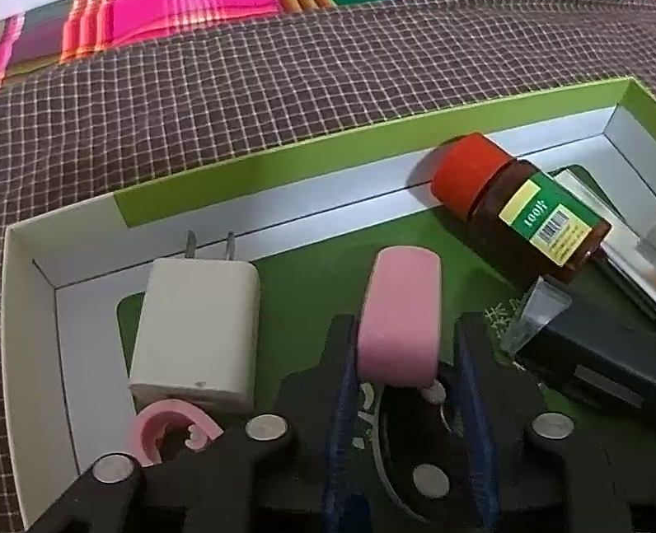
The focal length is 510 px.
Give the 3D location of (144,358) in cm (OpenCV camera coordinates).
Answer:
(-4.8, 2.5, 12.7)

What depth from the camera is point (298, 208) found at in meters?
0.168

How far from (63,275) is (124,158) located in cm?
5.8

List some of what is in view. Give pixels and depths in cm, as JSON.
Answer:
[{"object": "green tray", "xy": [372, 140], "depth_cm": 15.6}]

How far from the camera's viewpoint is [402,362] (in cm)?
10.5

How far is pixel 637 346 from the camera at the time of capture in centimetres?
12.1

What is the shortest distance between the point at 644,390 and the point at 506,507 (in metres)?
0.081

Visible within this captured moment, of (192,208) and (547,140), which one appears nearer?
(192,208)

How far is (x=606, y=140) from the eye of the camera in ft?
0.649

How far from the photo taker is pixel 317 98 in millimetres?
208

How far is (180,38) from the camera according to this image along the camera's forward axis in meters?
0.227

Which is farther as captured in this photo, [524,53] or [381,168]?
[524,53]

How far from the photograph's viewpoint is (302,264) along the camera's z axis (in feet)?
0.544

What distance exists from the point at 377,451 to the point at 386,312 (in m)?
0.034

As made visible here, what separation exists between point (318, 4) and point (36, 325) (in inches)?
8.71

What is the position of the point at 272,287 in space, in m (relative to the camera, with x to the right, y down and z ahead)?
(-0.018, 0.007, 0.161)

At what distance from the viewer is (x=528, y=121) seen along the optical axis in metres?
0.174
